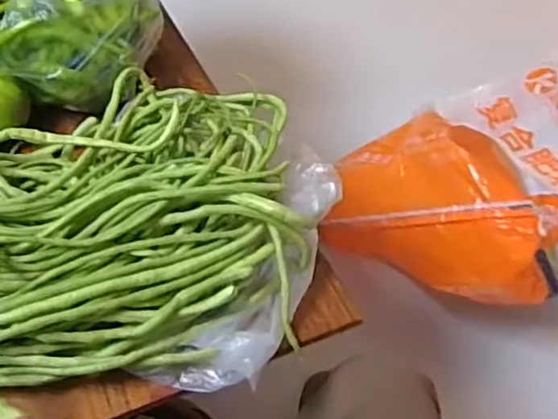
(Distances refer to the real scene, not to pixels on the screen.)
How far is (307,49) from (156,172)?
3.784ft

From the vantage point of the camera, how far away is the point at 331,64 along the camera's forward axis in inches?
65.35

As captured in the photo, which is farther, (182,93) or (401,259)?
(401,259)

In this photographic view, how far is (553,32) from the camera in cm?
160.6

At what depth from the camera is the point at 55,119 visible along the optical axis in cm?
68.3

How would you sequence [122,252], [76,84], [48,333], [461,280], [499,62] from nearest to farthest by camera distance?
[48,333] → [122,252] → [76,84] → [461,280] → [499,62]

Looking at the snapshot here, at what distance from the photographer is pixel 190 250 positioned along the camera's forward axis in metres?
0.555

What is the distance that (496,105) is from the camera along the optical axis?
141.3 cm

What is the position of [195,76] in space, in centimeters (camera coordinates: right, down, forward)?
(-10.3, -16.0, 75.0)

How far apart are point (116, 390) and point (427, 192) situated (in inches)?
23.55

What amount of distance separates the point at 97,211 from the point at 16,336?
0.131 meters

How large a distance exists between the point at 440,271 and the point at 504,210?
5.65 inches

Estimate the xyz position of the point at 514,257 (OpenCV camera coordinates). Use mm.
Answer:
(300, 64, 901)

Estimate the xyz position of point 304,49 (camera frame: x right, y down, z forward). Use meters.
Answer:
(0.055, -0.409, 1.658)

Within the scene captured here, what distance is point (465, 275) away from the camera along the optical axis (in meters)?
0.963

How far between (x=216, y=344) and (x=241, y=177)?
0.151 m

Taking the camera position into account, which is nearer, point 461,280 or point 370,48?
point 461,280

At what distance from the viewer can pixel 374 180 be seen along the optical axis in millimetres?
1028

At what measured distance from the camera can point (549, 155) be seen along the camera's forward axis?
54.50 inches

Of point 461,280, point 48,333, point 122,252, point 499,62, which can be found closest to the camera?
point 48,333

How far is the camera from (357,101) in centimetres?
166.0

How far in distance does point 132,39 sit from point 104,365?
0.360 m

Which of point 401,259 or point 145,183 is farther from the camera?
point 401,259
